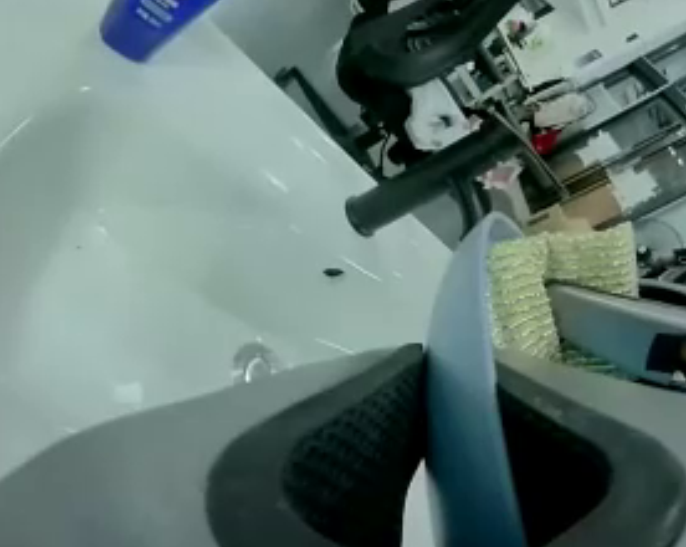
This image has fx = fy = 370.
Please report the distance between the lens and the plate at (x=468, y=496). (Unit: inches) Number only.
3.8
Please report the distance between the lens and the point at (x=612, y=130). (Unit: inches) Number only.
153.5
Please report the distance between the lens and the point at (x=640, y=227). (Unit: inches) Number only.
134.8
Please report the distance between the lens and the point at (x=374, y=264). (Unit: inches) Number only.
15.4
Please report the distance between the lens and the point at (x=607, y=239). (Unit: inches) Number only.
6.8
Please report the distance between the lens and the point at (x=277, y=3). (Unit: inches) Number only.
52.2
